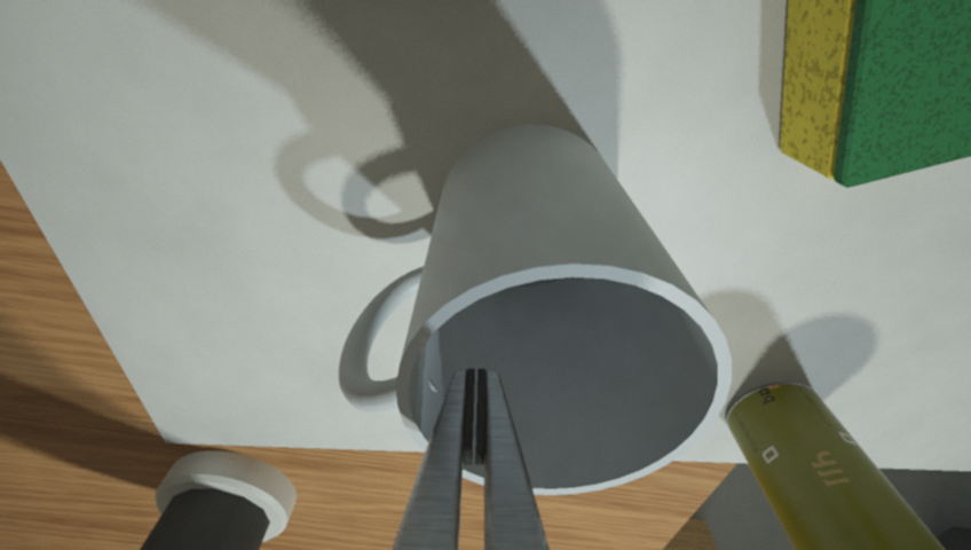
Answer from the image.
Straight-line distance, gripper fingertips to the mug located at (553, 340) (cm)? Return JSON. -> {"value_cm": 5.9}
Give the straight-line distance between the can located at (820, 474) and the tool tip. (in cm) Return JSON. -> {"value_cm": 19.2}
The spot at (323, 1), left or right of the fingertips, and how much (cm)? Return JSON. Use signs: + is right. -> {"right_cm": -5.5}
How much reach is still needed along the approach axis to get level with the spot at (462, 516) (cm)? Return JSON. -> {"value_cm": 7.8}
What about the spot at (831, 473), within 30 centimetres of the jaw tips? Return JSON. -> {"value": true}
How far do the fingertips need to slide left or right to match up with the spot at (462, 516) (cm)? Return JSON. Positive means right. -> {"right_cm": -1.6}
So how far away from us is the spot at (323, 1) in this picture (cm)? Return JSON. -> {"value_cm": 15.2}
